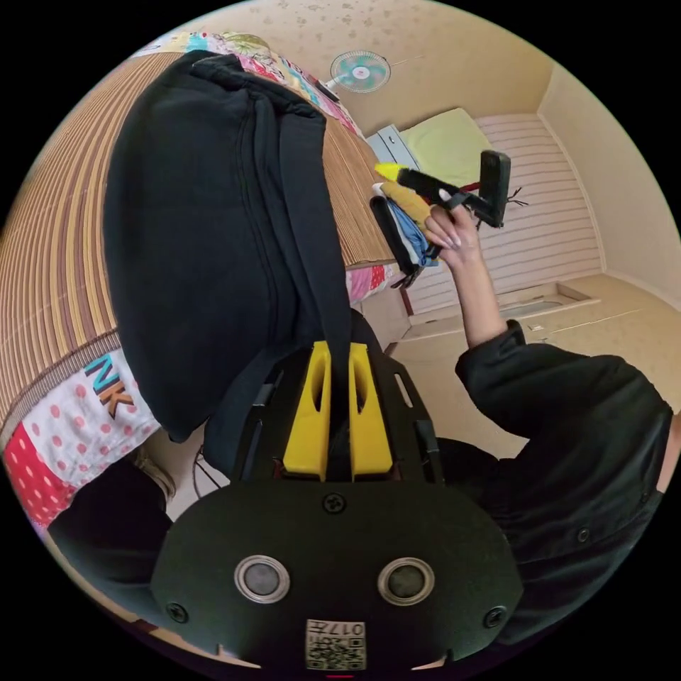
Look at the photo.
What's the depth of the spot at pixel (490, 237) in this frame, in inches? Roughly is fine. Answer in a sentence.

Seen from the camera, the spot at pixel (490, 237) lies at a depth of 65 inches.

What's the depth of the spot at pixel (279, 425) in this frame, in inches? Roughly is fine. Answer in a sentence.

Seen from the camera, the spot at pixel (279, 425) lies at a depth of 3 inches.

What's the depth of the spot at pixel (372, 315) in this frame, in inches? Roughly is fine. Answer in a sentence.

Seen from the camera, the spot at pixel (372, 315) lies at a depth of 69 inches.

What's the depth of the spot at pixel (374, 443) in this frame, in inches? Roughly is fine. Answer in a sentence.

Seen from the camera, the spot at pixel (374, 443) lies at a depth of 3 inches.

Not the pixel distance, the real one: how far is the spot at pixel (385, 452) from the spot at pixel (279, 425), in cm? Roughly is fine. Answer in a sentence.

Between the spot at pixel (385, 452) and the spot at pixel (279, 425), the distance is 4 centimeters.

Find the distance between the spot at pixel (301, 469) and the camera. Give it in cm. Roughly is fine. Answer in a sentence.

The camera sees the spot at pixel (301, 469) at a depth of 6 centimeters.

